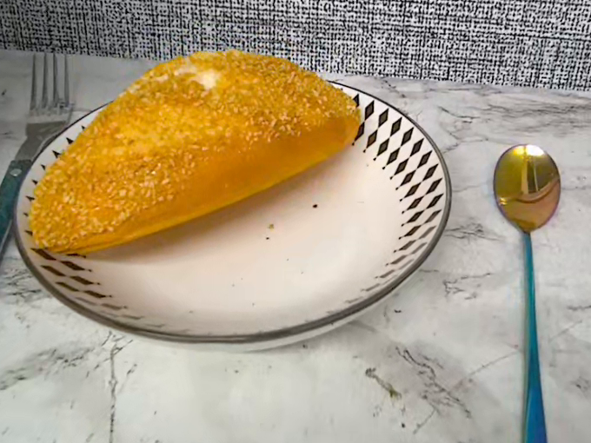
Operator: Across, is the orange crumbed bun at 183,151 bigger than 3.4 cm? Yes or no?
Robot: yes
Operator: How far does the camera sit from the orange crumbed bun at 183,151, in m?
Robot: 0.247
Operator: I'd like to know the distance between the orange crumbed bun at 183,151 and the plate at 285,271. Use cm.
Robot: 7.5
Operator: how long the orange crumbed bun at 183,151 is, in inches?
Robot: 5.7
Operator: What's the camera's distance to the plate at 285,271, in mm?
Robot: 287
